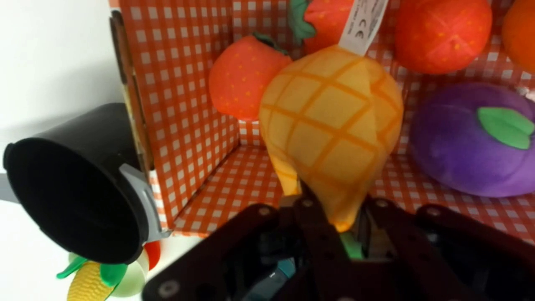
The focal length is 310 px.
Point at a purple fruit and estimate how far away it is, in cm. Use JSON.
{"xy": [472, 147], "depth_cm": 17.6}
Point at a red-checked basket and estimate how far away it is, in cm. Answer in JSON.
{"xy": [212, 176], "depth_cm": 22.4}
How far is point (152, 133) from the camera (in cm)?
15.9
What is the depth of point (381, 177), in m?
0.22
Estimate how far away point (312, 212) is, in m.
0.12
